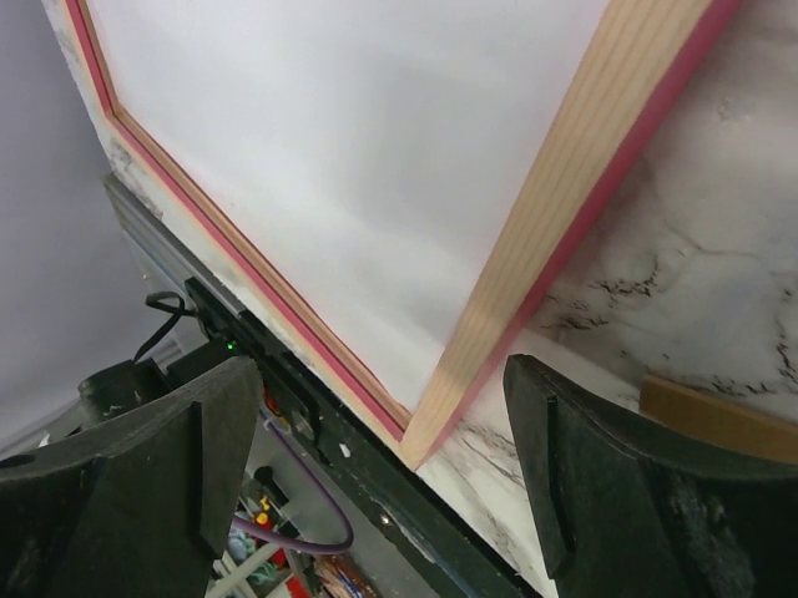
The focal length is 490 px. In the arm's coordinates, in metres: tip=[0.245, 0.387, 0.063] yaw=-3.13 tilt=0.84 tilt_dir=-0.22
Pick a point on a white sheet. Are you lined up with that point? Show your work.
White sheet: at (362, 133)
Where the gripper would land if lowered vertically: (476, 302)
Offset right in the picture ≈ -0.056 m
Offset up in the picture ≈ 0.045 m
Picture right, in the arm's axes = (cos(yaw), sin(yaw)) = (cos(-3.13), sin(-3.13)) = (-1.000, -0.012)
Picture up, in the arm's axes = (-sin(yaw), cos(yaw)) = (0.012, -1.000)
Move = offset right × picture right + offset up × picture up = -0.056 × (-1.000, -0.012) + 0.045 × (0.012, -1.000) = (0.057, -0.044) m
New position = tip + move = (0.245, 0.387) + (0.057, -0.044) = (0.302, 0.343) m
Length of the move = √(0.057² + (-0.044)²) = 0.072 m
Lined up (within 0.02 m)? 0.072 ≥ 0.02, so no
